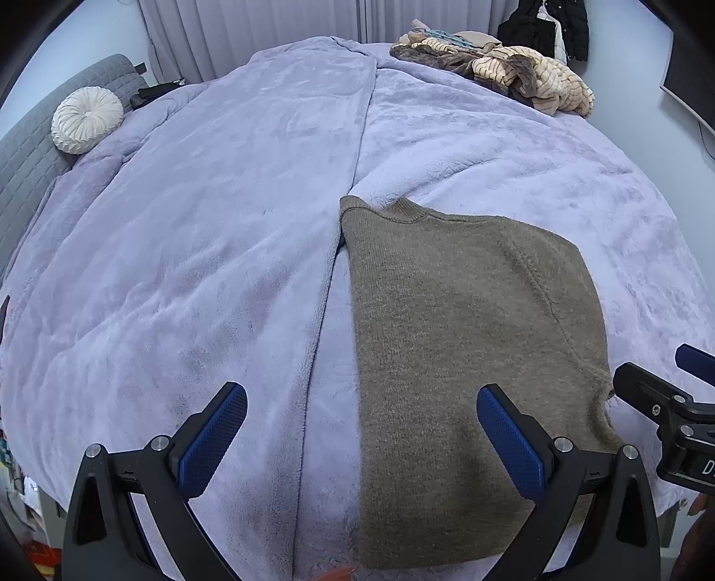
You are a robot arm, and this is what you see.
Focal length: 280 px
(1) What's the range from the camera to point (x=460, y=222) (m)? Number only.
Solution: 0.254
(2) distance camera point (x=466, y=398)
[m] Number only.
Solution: 0.147
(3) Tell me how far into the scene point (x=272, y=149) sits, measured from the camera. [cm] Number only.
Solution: 35.7
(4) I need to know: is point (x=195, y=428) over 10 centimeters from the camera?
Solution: nope
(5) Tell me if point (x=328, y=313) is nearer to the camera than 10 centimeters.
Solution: nope
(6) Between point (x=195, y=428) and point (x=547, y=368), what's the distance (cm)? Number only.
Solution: 20.9
